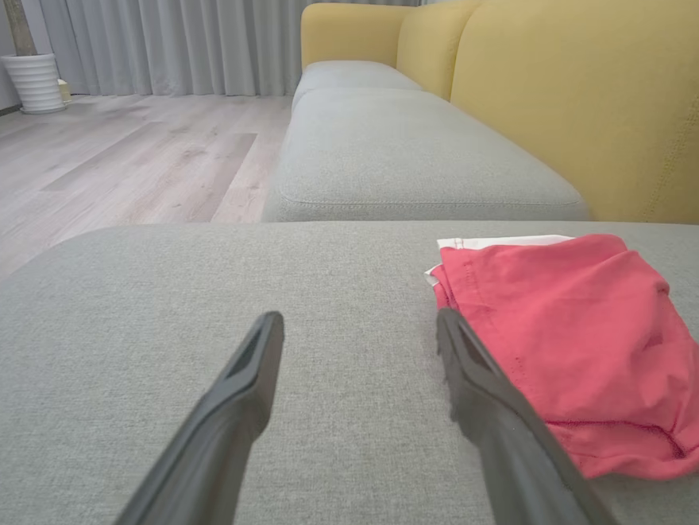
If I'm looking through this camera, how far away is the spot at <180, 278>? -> 342 mm
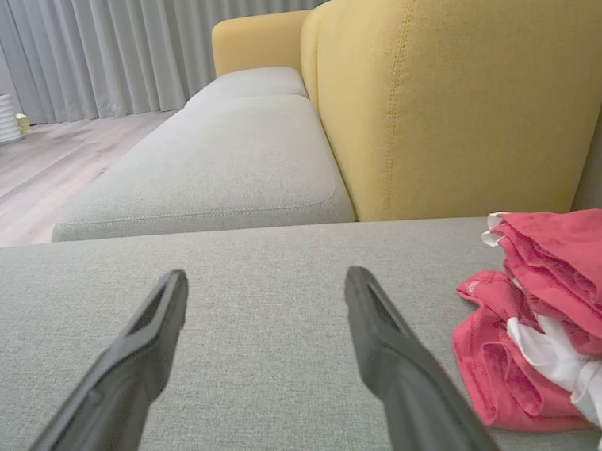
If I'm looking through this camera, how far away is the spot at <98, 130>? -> 3166 mm
